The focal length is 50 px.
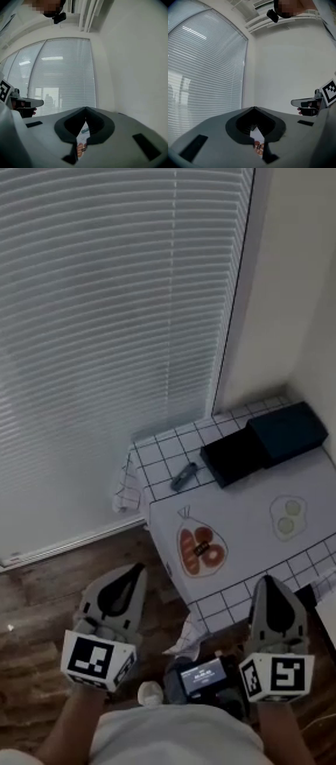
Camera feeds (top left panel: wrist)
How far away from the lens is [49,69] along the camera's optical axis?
0.67 metres

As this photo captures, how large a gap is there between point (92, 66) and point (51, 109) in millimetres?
869

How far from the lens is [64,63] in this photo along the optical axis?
0.72 meters

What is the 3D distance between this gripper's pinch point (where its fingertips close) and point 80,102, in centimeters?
56.8

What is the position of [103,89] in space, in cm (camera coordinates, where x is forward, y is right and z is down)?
(68.5, 28.2, 7.4)

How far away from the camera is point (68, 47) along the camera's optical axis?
79.8 cm

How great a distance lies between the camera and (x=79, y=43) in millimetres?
855

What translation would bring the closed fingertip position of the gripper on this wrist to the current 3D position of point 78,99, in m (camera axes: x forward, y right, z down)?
(0.537, -0.071, 0.156)

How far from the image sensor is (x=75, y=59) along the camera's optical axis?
0.76 metres

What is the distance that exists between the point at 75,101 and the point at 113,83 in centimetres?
61.5

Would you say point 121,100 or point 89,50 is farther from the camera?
point 89,50

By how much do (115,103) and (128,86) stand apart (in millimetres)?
326

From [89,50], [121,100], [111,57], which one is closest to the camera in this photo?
[121,100]

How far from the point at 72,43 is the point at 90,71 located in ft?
2.39

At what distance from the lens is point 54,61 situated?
0.70 metres

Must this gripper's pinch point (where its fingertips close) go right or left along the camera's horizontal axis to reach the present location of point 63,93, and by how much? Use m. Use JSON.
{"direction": "left", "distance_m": 0.277}

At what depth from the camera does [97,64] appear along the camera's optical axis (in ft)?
2.52

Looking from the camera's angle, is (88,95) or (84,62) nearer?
(88,95)

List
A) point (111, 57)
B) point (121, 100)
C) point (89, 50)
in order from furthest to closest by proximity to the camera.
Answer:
point (89, 50) > point (111, 57) > point (121, 100)

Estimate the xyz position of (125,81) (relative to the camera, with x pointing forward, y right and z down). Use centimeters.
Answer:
(47.4, 48.5, -2.8)

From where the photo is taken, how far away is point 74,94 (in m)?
0.65

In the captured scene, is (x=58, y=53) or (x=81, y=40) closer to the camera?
(x=58, y=53)

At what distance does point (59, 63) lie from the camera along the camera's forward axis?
0.71 meters

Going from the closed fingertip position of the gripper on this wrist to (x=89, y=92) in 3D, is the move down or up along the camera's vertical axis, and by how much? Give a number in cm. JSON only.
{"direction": "down", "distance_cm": 6.9}

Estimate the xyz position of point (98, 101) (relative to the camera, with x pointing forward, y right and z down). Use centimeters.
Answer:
(63.6, 19.7, 23.5)

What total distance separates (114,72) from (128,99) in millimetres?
415

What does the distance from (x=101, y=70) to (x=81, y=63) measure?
0.33 m
